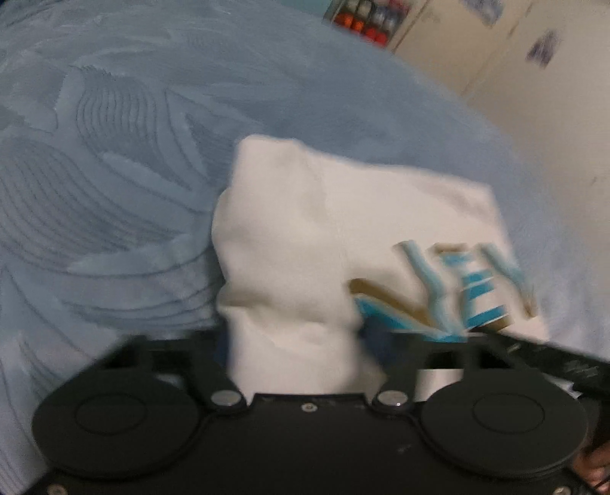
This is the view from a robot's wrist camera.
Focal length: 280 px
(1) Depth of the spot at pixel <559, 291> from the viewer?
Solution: The depth is 302 millimetres.
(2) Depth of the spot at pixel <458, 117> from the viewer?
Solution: The depth is 587 millimetres.
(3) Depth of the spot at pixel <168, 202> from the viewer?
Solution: The depth is 125 millimetres.
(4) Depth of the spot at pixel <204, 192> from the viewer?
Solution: The depth is 138 millimetres.
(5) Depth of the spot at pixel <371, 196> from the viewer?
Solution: The depth is 202 millimetres.
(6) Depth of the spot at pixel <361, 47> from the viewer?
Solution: The depth is 613 millimetres.
